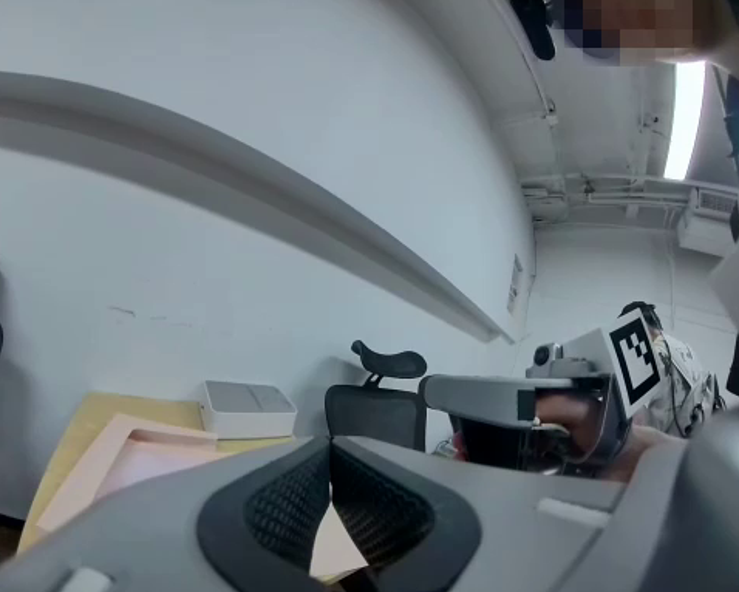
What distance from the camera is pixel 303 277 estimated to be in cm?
84.5

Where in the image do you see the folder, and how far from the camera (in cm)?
(143, 452), 28.5 cm

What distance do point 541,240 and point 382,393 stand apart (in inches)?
139.28

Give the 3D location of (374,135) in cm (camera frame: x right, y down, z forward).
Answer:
(3.8, -62.7, 83.8)

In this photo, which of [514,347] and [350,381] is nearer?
[350,381]

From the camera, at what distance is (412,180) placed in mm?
1010

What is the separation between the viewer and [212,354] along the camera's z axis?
626 millimetres

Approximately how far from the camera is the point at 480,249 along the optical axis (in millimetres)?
1603

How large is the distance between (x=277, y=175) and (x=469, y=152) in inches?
55.49

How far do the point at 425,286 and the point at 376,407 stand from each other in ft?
2.608

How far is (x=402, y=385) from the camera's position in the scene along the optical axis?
1331 mm

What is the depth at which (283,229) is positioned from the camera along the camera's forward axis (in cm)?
77.5

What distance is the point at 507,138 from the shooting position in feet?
6.707

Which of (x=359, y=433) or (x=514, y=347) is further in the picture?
(x=514, y=347)

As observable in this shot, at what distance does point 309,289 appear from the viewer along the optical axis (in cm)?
86.6

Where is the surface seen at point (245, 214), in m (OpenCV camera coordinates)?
(-0.391, -0.276, 0.675)

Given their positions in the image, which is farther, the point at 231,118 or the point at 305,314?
the point at 305,314

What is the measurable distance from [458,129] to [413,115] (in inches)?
21.42
